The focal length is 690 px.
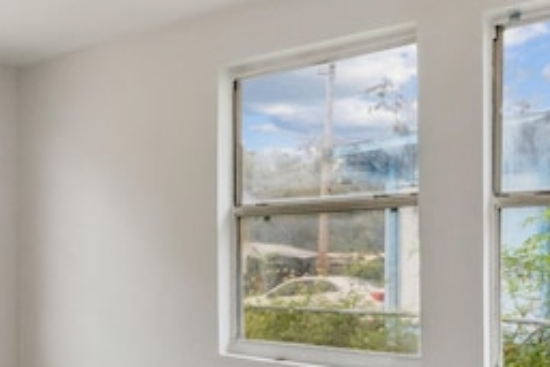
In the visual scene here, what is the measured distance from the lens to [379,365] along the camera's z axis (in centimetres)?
284

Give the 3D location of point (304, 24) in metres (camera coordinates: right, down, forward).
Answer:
(0.12, -0.68, 3.13)

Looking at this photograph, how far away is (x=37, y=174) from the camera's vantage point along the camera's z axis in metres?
4.12

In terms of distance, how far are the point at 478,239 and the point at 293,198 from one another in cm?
92

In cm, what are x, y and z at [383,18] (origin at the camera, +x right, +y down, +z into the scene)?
(42, -65, 292)

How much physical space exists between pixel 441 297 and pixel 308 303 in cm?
69

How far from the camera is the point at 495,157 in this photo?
8.72 ft

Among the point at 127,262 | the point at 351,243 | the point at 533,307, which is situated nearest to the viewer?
the point at 533,307

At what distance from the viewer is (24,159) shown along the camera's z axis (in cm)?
421

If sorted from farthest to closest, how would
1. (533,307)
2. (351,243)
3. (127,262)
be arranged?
(127,262)
(351,243)
(533,307)

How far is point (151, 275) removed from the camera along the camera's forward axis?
3484 millimetres

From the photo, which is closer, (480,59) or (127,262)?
(480,59)

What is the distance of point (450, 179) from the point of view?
2.66 m

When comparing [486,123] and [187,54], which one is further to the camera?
[187,54]

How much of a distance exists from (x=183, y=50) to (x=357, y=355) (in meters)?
1.72

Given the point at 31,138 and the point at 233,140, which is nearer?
the point at 233,140

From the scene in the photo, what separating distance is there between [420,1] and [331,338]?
1.42 m

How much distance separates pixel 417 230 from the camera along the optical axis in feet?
9.14

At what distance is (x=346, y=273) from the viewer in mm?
3015

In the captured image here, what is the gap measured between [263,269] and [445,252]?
3.11ft

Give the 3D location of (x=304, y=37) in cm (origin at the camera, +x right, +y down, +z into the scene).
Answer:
(12, -62, 313)

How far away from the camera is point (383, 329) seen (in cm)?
287

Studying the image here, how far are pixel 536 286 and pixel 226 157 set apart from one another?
1525 mm
